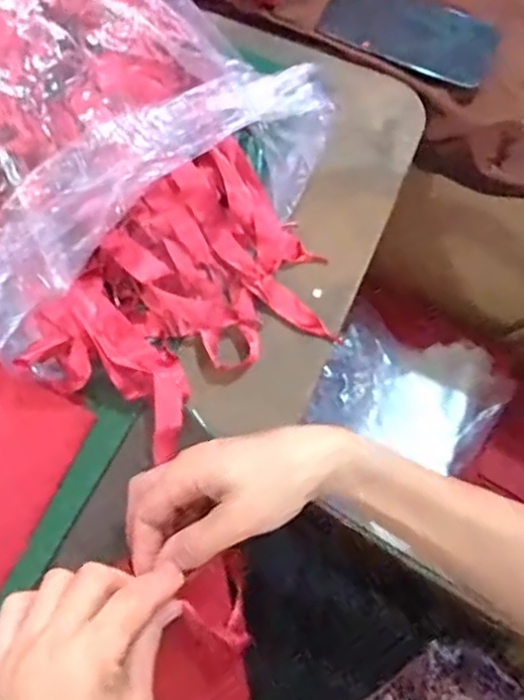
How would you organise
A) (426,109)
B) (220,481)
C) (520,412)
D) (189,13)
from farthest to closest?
(520,412), (426,109), (189,13), (220,481)

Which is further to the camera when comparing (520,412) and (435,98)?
(520,412)

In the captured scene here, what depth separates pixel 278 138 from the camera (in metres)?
0.50

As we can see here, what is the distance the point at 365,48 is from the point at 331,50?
3.1cm

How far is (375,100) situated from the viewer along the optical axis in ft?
1.83

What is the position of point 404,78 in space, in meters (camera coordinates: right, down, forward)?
(0.129, -0.249, 0.575)

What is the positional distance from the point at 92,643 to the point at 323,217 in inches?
14.48

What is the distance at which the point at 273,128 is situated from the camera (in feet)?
1.61

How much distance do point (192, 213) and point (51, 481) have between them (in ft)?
0.71

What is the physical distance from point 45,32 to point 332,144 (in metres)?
0.25

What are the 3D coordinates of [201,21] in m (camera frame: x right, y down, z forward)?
(-0.046, -0.249, 0.463)

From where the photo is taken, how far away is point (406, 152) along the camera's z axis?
54.6cm

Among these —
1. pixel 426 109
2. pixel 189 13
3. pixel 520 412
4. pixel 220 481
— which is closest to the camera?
pixel 220 481

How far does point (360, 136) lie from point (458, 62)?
12.4cm

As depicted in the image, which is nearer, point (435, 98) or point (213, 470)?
point (213, 470)

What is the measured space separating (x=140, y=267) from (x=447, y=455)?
511 mm

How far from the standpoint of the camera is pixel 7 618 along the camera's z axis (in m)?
0.34

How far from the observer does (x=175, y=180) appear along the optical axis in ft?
1.52

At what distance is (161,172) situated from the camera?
0.42 meters

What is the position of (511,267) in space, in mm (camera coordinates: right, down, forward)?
(275, -97, 738)

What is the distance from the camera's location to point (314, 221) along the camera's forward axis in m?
0.56

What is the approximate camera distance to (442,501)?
41.1 cm
